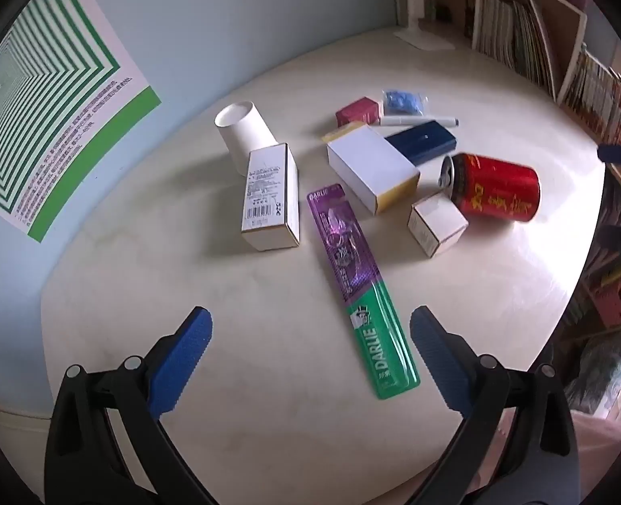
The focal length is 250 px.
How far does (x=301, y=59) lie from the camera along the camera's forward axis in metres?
0.471

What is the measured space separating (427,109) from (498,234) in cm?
23.7

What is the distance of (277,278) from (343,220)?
96mm

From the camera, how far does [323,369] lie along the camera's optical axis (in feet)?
0.742

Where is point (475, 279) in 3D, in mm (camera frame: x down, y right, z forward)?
(31, 180, 225)

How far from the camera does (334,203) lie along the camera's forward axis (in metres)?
0.279

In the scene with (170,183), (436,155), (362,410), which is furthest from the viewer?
(170,183)

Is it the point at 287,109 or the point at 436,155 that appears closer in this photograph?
the point at 436,155

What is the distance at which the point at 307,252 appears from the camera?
27.7 centimetres

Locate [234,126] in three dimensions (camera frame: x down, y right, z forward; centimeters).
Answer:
(-14.7, -8.9, 25.5)

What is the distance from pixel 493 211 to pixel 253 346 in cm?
28.9

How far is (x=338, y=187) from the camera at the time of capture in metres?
0.286

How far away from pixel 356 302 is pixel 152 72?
1.749 feet

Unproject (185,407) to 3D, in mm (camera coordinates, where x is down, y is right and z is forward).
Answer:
(190, -151, 230)

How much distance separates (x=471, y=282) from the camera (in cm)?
22.5

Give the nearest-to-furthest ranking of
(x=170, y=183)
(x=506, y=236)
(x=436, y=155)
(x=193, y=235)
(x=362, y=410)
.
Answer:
(x=362, y=410) < (x=506, y=236) < (x=436, y=155) < (x=193, y=235) < (x=170, y=183)

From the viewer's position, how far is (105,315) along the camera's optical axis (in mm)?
300

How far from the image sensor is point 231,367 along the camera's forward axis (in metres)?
0.242

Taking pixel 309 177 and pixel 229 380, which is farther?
pixel 309 177

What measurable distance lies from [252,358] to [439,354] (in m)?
0.213

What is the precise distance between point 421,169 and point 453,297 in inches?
6.62

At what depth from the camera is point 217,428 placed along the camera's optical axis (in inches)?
8.48
